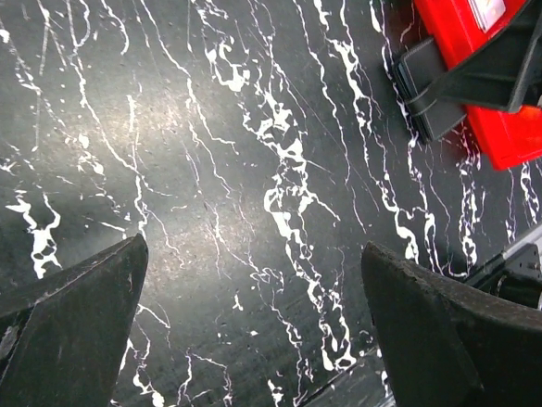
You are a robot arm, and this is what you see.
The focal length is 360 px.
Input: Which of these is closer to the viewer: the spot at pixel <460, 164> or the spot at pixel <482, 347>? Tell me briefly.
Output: the spot at pixel <482, 347>
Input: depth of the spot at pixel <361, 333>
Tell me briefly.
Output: Roughly 40.2 centimeters from the viewpoint.
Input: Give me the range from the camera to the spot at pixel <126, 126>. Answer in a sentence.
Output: The depth is 27.1 centimeters.
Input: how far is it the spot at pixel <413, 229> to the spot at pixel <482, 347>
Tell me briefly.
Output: Close to 38.3 centimeters.
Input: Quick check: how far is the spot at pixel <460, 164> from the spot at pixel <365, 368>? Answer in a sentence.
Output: I get 27.8 centimeters.
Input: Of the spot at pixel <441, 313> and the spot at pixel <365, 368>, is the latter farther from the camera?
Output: Yes.
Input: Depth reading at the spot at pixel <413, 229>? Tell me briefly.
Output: Somewhere near 43.3 centimeters.
